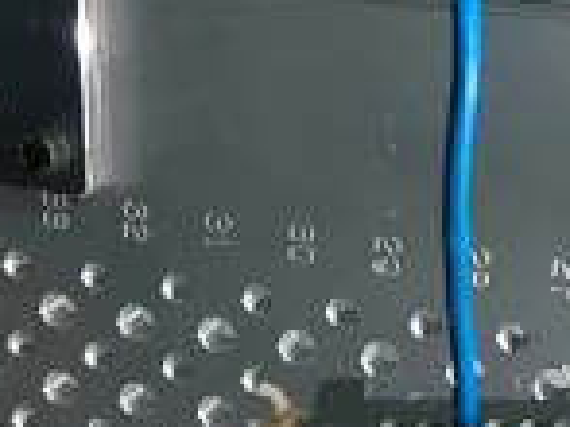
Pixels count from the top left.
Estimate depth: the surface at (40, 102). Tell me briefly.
The surface at (40, 102) appears at a camera distance of 10.7 inches.

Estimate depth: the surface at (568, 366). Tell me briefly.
The surface at (568, 366) appears at a camera distance of 9.7 inches.

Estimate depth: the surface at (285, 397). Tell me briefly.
The surface at (285, 397) appears at a camera distance of 10.7 inches.

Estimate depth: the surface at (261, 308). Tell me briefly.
The surface at (261, 308) appears at a camera distance of 10.7 inches.

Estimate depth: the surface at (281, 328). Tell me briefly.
The surface at (281, 328) appears at a camera distance of 10.6 inches.

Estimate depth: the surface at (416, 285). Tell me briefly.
The surface at (416, 285) appears at a camera distance of 10.1 inches.

